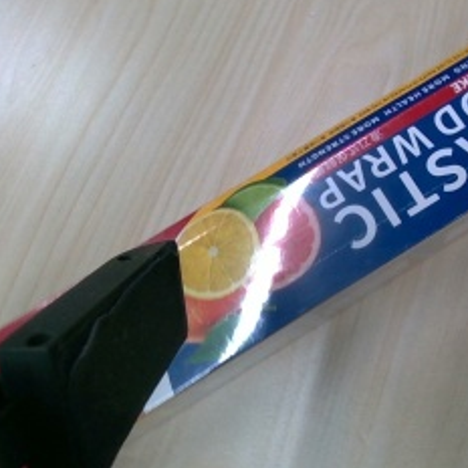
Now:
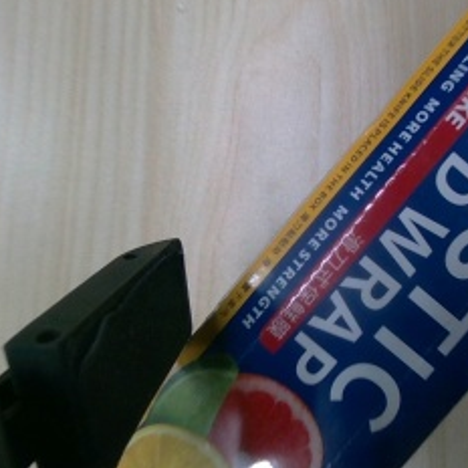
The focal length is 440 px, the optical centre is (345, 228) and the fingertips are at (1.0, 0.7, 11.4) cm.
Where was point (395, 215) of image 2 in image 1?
[405, 128]
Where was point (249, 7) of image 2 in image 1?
[355, 25]
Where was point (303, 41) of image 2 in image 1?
[384, 54]
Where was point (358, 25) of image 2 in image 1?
[422, 53]
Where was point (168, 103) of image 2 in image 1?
[282, 68]
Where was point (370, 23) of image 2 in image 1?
[431, 54]
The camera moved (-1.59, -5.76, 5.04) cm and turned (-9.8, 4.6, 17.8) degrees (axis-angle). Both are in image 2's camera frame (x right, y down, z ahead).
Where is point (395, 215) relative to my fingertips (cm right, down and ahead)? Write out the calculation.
Match in image 1: (405, 128)
Lens distortion: small
With the camera's turn undone = (405, 128) rotated by (9.8, -4.6, -17.8) degrees = (325, 38)
Disparity in y = 38 - 215 = -177 px
Pixels from centre = 38 - 228 = -190 px
Depth = (focal length * move down - pixels from centre * move ahead) / disparity = (440 * (-5.76) - (-190) * 5.04) / (-177) = (-2534.4 - (-957.6)) / (-177) = -1576.8 / (-177) = 8.9 cm
Right of the camera = (x - centre x) * depth / focal length = (395 - 345) * 8.9 / 440 = 1.0 cm
Down from the camera = (y - centre y) * depth / focal length = (215 - 228) * 8.9 / 440 = -0.3 cm
Offset = (right, down, depth) - fingertips = (1.0, -0.3, 8.9) - (1.0, 0.7, 11.4) = (0.0, -1.0, -2.5) cm
Between the fingers? maybe
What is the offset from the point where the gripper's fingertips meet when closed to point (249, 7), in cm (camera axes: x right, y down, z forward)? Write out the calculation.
Match in image 1: (355, 25)
Lens distortion: small
With the camera's turn undone = (355, 25) rotated by (9.8, -4.6, -17.8) degrees = (237, -63)
Disparity in y = -63 - 7 = -70 px
Pixels from centre = -63 - 228 = -291 px
Depth = (focal length * move down - pixels from centre * move ahead) / disparity = (440 * (-5.76) - (-291) * 5.04) / (-70) = (-2534.4 - (-1466.64)) / (-70) = -1067.76 / (-70) = 15.3 cm
Right of the camera = (x - centre x) * depth / focal length = (249 - 345) * 15.3 / 440 = -3.3 cm
Down from the camera = (y - centre y) * depth / focal length = (7 - 228) * 15.3 / 440 = -7.7 cm
Offset = (right, down, depth) - fingertips = (-3.3, -7.7, 15.3) - (1.0, 0.7, 11.4) = (-4.3, -8.4, 3.9) cm
Between the fingers? no
